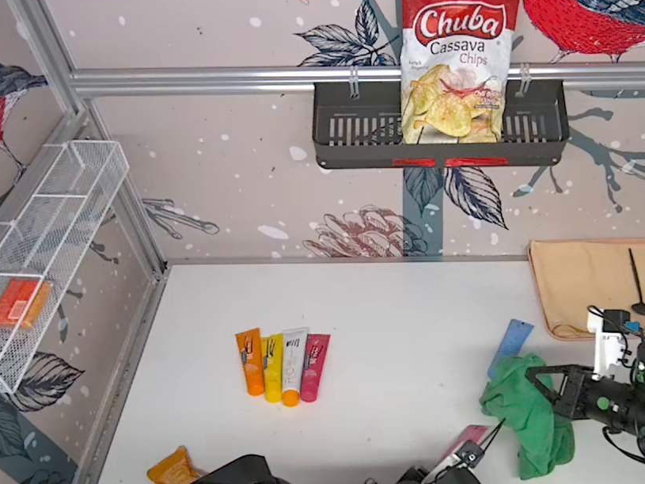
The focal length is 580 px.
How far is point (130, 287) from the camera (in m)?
1.219
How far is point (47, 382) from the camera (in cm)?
91.9
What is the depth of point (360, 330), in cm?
111.3
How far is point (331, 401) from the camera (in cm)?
100.5
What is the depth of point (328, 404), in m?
1.011
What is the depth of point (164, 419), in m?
1.008
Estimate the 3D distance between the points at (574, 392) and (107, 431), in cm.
82.8
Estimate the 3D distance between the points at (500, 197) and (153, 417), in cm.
78.8
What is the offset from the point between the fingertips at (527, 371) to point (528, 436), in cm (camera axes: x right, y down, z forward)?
0.1, 9.1, 0.0
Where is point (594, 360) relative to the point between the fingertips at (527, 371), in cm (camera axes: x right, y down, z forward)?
6.9, -2.4, -8.0
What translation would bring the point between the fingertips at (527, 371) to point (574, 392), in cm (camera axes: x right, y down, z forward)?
3.7, 1.5, -10.1
